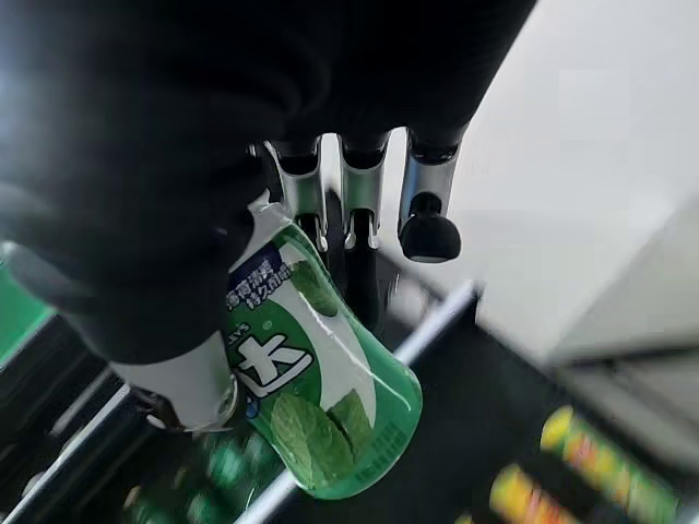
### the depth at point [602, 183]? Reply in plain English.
Roughly 94.8 centimeters from the viewpoint.

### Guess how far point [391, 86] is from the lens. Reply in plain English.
Point [391, 86] sits about 6.5 centimeters away.

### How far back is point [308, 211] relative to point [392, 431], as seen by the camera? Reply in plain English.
Around 3.2 centimeters, I think.

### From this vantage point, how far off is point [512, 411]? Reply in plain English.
About 79.3 centimeters from the camera.

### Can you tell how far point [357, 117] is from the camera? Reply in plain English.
The depth is 7.2 centimeters.

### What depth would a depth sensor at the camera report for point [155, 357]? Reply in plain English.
The camera is 7.2 centimeters from point [155, 357].

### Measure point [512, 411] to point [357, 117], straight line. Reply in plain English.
~89.4 centimeters

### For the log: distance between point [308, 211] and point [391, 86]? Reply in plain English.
Roughly 8.1 centimeters in a straight line.

